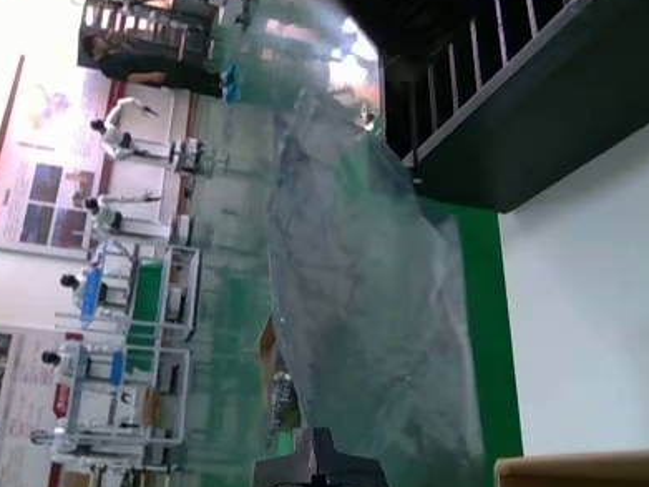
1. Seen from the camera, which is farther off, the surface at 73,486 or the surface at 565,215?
The surface at 73,486.
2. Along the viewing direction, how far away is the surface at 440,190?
Approx. 0.66 m.
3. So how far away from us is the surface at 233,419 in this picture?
Approx. 4.75 m.
